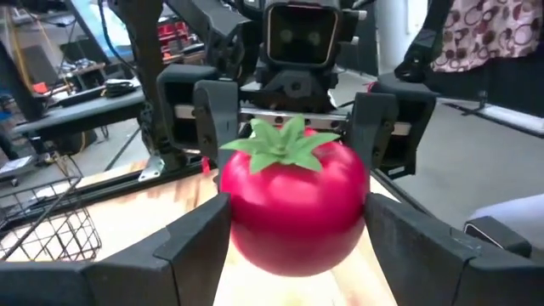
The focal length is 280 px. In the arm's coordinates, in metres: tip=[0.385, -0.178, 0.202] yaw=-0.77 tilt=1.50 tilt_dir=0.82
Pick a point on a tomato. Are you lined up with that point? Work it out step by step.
Tomato: at (294, 201)
Where the gripper would land if lowered vertically: (299, 203)
Error right in the image ≈ -0.001 m
Error up in the image ≈ -0.009 m
Image right, in the arm's axes = (cos(yaw), sin(yaw)) = (cos(-0.77), sin(-0.77)) = (0.718, -0.696)
Image up, in the arm's axes = (-sin(yaw), cos(yaw)) = (0.696, 0.718)
Move = error right × image right + error up × image up = -0.001 × (0.718, -0.696) + (-0.009) × (0.696, 0.718) = (-0.007, -0.006) m
Target = tip + move = (0.385, -0.178) + (-0.007, -0.006) = (0.378, -0.184) m
Distance to move = √((-0.007)² + (-0.006)²) = 0.009 m
Lined up (within 0.02 m)? 0.009 < 0.02, so yes
